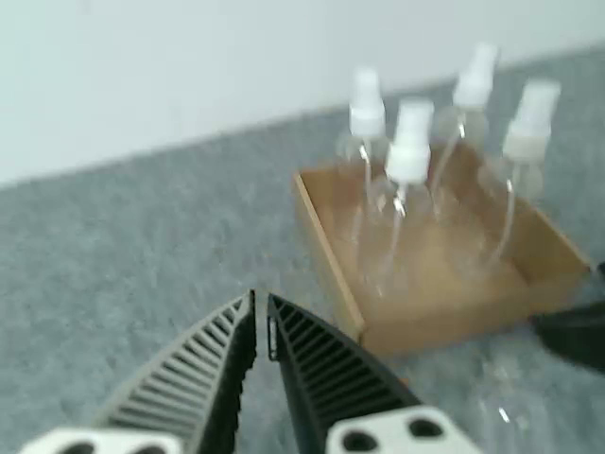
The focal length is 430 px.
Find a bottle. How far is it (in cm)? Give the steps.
Location: (398, 207)
Edge pixels: (367, 191), (431, 203)
Span in pixels = √((431 - 367)² + (203 - 191)²) = 65 px
Physical span ≈ 3.8 cm
Distance = focal length · physical span / span in pixels = 430 · 3.8 / 65 = 25.1 cm
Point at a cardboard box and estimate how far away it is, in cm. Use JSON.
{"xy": [448, 309], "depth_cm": 24.7}
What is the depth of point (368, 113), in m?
0.270
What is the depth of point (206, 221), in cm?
38.1
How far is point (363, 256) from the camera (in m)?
0.300
